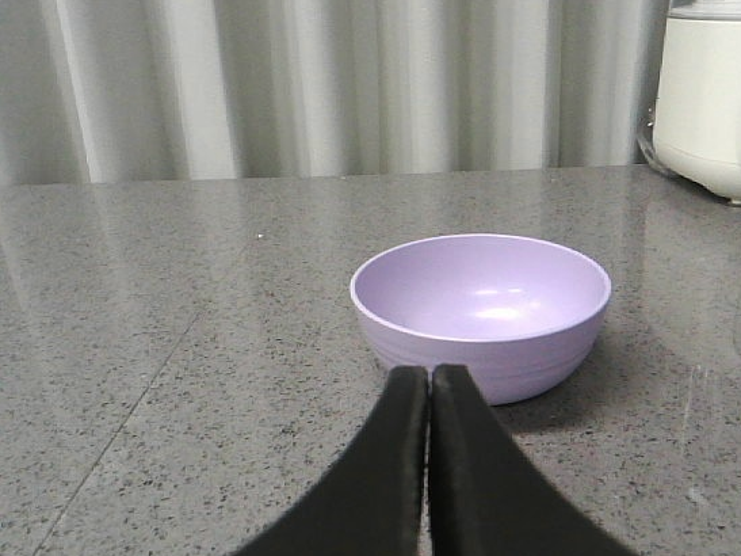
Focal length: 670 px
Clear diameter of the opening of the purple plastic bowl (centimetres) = 12.7
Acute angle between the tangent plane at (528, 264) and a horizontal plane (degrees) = 69
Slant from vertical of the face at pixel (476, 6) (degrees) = 3
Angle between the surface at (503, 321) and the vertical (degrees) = 61
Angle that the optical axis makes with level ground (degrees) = 23
